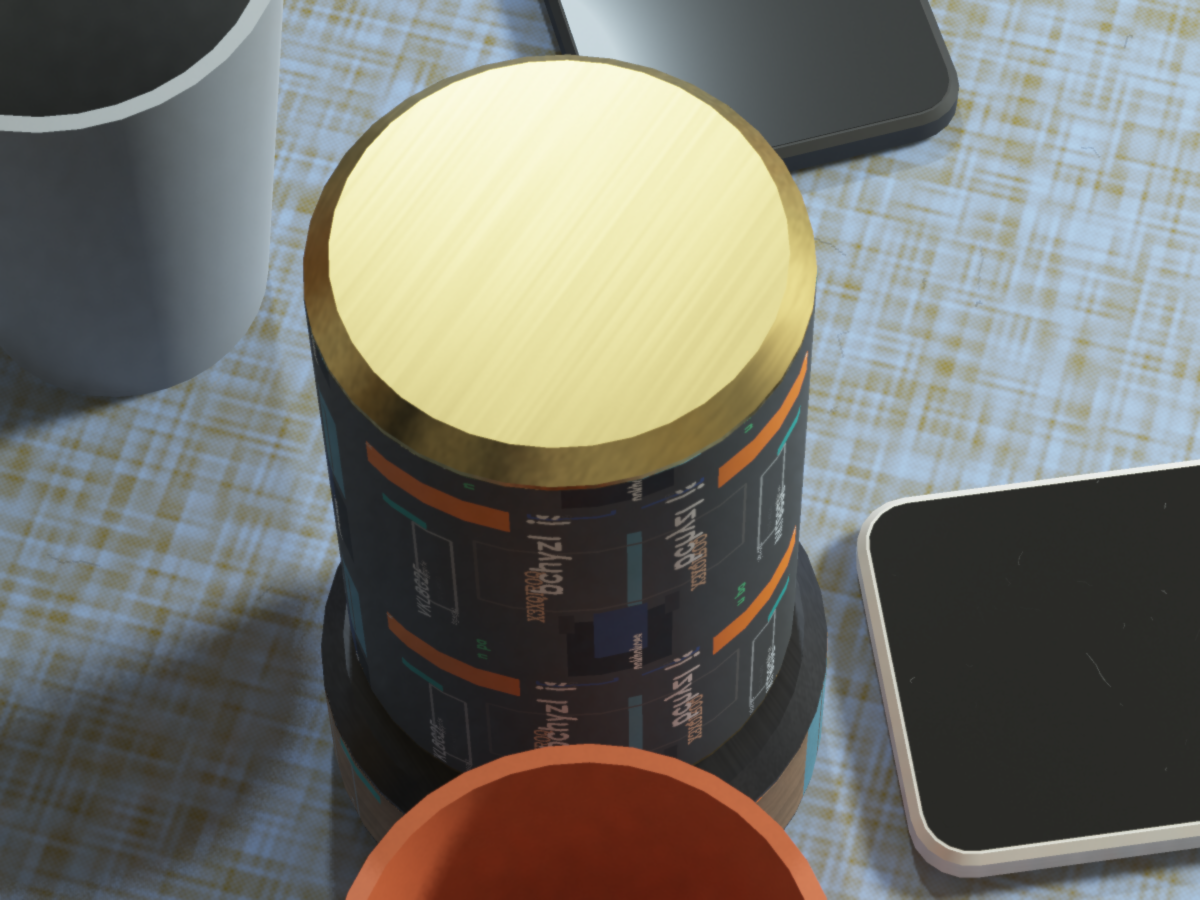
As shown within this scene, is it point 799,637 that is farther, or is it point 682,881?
point 799,637

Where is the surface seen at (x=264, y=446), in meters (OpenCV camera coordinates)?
(-0.061, -0.001, 0.710)

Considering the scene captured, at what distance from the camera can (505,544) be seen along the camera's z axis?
0.56 m

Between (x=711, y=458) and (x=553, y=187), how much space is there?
47 mm

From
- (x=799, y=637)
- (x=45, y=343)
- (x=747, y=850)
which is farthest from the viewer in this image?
(x=45, y=343)

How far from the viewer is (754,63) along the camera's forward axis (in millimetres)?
742

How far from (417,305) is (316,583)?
151 mm

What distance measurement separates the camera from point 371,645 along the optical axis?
622 mm

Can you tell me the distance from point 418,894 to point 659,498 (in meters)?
0.07

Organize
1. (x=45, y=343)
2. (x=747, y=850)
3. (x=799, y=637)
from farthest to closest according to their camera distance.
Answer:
(x=45, y=343) → (x=799, y=637) → (x=747, y=850)

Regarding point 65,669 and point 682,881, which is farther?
point 65,669

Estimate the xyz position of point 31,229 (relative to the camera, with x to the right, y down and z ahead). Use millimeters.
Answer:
(-95, -37, 655)

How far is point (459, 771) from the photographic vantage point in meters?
0.63

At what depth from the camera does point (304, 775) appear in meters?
0.68

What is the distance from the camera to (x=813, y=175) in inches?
29.08

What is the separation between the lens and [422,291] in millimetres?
554

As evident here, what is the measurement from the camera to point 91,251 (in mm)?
662

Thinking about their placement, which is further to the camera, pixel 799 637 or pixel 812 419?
pixel 812 419

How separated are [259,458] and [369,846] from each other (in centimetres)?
8.0

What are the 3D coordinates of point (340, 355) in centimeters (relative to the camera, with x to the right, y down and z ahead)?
(-3.7, -1.3, 55.2)

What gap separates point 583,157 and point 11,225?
0.13 m

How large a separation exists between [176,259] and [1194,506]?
0.605 feet

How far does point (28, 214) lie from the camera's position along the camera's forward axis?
0.65 meters
